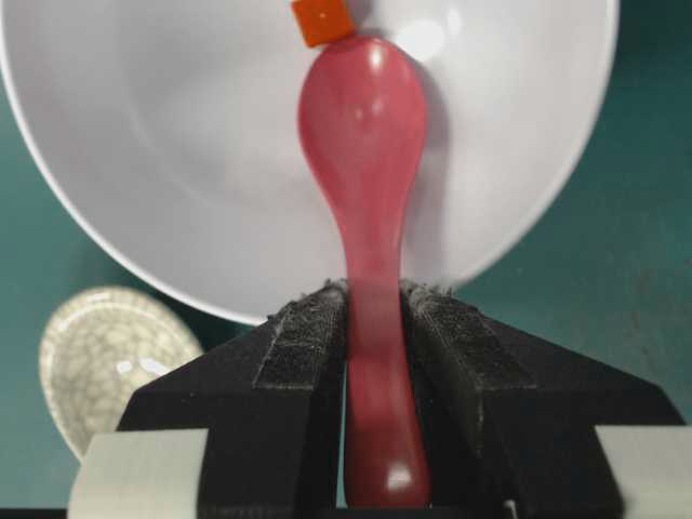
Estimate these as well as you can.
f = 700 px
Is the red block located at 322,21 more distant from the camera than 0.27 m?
no
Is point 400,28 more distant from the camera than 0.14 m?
yes
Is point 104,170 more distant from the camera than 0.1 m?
yes
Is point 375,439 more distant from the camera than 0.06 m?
yes
